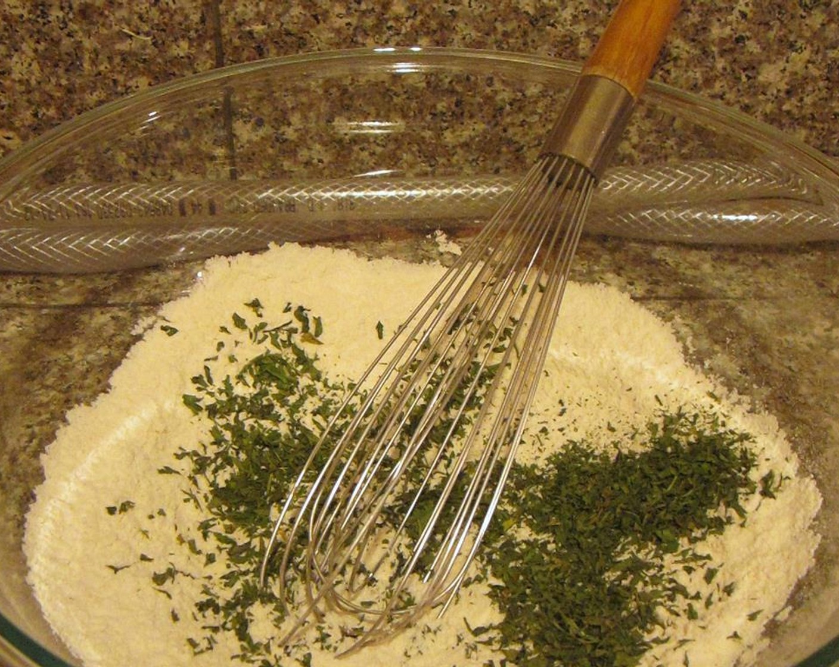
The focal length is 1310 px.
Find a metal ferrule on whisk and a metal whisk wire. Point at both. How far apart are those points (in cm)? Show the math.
Metal ferrule on whisk: pixel (592, 122), depth ≈ 37.6 cm
Metal whisk wire: pixel (428, 391), depth ≈ 41.6 cm
Offset across the image ≈ 9.1 cm
Depth offset = 41.6 − 37.6 = 4.0 cm
Total distance = √(offset across the image² + depth offset²) = √(9.1² + 4.0²) = 9.9 cm
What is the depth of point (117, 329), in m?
0.43
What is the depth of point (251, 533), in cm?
38.6
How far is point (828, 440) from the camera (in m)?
0.41
